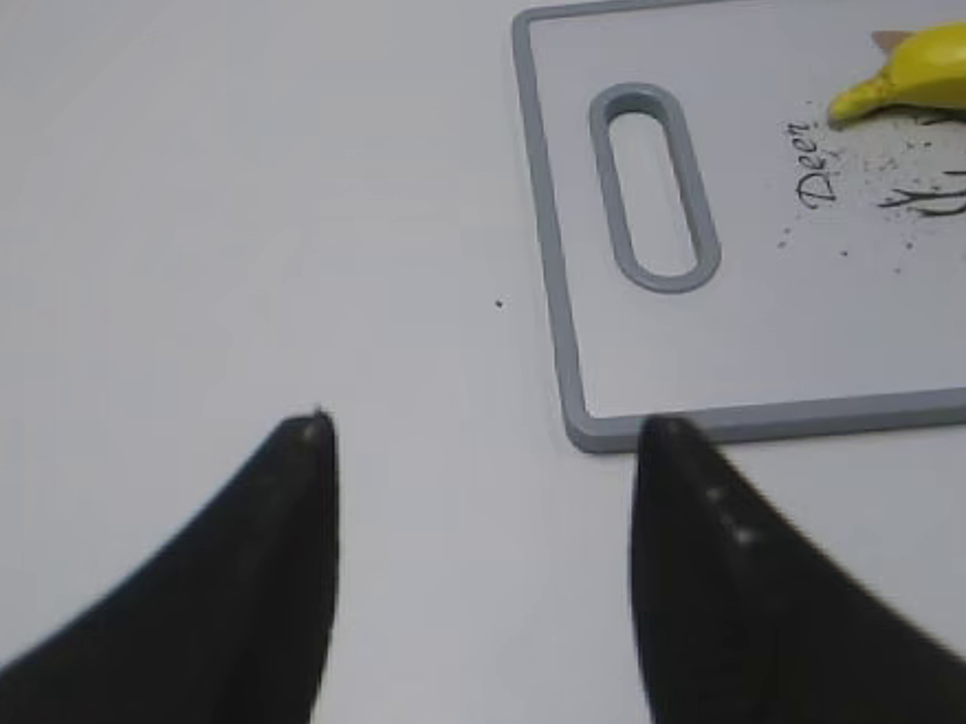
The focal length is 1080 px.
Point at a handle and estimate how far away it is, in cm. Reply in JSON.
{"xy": [648, 100], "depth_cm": 47.2}
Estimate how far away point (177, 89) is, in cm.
51.2
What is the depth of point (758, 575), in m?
0.085
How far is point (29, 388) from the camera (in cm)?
40.9
